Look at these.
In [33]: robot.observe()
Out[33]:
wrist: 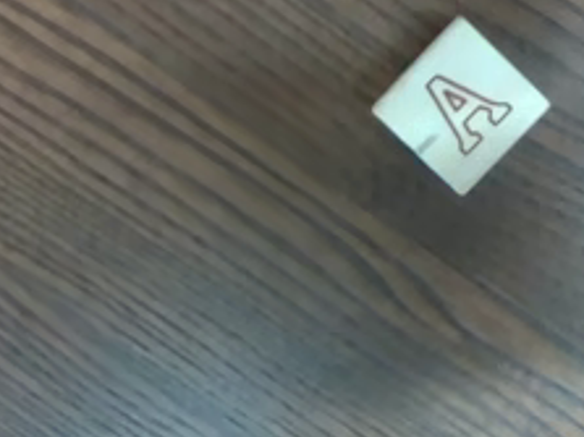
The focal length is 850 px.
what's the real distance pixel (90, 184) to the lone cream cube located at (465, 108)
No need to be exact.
About 11 centimeters, straight-line.
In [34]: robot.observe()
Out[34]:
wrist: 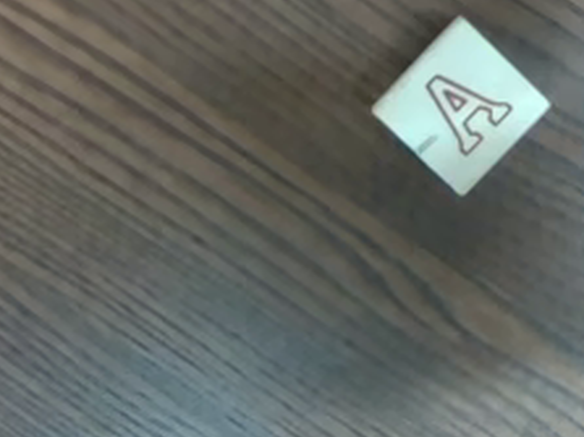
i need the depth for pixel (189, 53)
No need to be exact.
23 centimeters or so.
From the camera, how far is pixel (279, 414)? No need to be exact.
Approximately 25 centimeters.
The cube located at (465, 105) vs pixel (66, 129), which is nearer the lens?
The cube located at (465, 105).
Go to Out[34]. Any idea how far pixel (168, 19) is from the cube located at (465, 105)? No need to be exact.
It's about 9 centimeters.
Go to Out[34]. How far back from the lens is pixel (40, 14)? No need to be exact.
Somewhere near 24 centimeters.
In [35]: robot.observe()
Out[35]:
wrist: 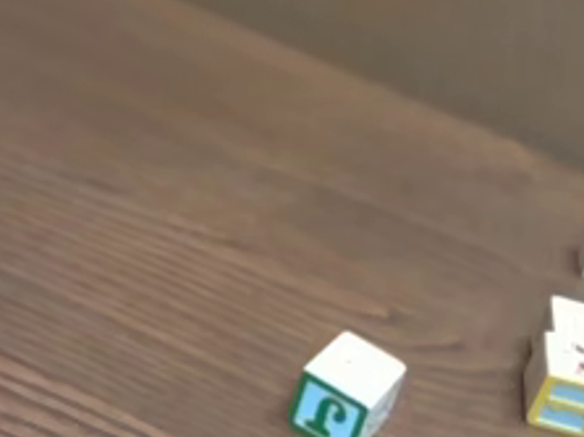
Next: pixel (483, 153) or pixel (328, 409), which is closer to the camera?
Pixel (328, 409) is closer.
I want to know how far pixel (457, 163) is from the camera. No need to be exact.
Approximately 56 centimeters.
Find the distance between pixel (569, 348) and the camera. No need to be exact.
About 36 centimeters from the camera.
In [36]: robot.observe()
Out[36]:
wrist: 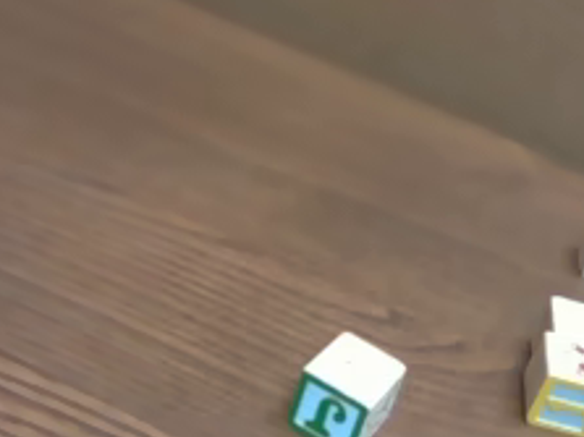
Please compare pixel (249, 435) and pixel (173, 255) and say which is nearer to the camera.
Pretty sure it's pixel (249, 435).
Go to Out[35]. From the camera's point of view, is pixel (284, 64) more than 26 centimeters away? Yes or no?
yes
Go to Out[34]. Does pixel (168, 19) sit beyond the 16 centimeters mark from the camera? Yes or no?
yes
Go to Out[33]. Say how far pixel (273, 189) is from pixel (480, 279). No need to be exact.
Close to 6 centimeters.
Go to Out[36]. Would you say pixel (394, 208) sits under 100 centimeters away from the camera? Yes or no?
yes
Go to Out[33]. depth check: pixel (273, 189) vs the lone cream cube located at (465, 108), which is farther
Pixel (273, 189), I'd say.
